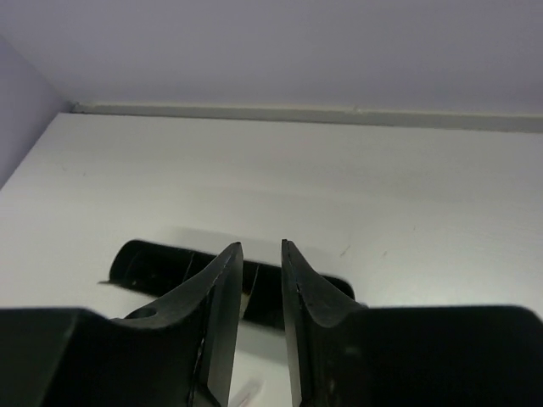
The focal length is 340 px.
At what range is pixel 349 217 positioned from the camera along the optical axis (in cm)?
40.0

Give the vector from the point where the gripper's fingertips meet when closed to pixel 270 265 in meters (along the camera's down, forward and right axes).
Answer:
(0.032, 0.140, 0.003)

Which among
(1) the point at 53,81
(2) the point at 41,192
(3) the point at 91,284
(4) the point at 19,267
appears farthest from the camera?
(1) the point at 53,81

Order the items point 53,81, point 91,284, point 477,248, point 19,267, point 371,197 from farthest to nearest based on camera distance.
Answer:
point 53,81 > point 19,267 > point 91,284 > point 371,197 > point 477,248

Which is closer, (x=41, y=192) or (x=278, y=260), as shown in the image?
(x=278, y=260)

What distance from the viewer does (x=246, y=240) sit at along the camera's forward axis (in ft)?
1.390

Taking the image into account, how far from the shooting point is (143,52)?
53.0 cm

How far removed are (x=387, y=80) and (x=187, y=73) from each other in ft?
1.016

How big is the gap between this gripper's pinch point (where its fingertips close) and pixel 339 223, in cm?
26.5

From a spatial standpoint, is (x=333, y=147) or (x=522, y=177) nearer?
(x=522, y=177)

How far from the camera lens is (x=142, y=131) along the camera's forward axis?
1.965 ft

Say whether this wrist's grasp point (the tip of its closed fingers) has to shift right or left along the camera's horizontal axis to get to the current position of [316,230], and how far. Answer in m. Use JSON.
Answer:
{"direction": "right", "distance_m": 0.057}

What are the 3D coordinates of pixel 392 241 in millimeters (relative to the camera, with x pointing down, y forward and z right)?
(39, 371, 132)

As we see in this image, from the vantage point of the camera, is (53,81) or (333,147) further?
(53,81)

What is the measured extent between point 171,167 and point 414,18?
384 mm

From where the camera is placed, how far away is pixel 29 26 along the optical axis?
21.86 inches

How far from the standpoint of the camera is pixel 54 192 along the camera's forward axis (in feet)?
1.902

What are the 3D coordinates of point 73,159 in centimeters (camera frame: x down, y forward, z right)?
(-8.5, 61.5, -37.0)

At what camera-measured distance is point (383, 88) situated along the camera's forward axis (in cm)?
45.2

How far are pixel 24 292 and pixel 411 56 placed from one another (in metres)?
0.614

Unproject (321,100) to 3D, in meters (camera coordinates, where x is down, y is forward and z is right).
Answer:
(-0.159, 0.504, 0.073)

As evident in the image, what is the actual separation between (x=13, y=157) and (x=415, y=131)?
73.2 cm

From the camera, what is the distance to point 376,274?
0.357 meters

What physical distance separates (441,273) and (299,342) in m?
0.318

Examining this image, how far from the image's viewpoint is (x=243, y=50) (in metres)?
0.467

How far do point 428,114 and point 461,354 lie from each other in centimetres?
48.6

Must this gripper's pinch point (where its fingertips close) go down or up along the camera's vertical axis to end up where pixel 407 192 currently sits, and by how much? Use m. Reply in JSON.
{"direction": "up", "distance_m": 0.035}
